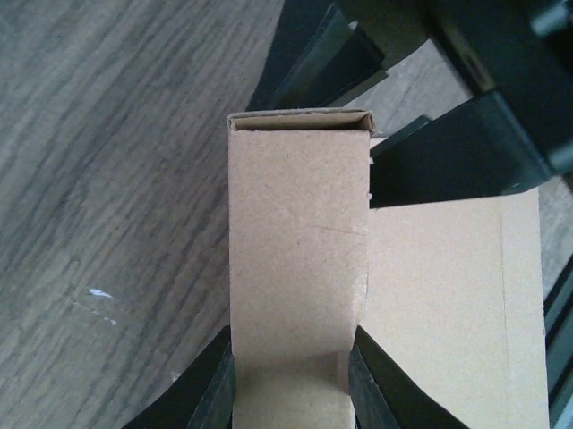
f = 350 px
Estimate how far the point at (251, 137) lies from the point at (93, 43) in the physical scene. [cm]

16.2

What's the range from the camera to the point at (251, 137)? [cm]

7.2

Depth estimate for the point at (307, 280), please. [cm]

7.4

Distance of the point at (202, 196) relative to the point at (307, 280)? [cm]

13.7

